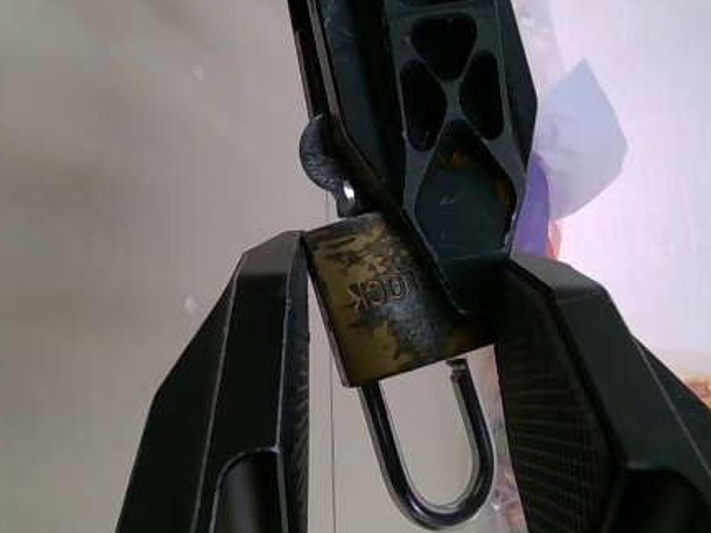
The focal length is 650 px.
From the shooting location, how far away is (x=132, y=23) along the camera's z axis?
0.220 meters

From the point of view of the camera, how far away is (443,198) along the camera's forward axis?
0.093 metres

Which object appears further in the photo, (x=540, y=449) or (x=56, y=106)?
(x=56, y=106)

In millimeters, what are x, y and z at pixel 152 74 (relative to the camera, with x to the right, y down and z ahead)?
(-73, -69, 225)

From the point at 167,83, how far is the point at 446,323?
178 mm

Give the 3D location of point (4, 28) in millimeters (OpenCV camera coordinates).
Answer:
(-101, -69, 174)

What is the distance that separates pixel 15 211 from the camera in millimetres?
170

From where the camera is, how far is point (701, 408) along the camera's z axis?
67 mm

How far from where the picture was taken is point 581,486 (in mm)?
68

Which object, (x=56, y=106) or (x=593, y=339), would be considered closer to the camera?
(x=593, y=339)

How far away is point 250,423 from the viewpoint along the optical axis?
6.3cm

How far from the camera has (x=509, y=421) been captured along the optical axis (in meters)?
0.090

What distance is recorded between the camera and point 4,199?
168 millimetres

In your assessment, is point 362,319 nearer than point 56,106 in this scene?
Yes

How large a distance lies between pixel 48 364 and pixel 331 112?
123mm

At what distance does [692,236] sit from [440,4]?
53.8cm

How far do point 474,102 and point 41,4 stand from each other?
157 millimetres
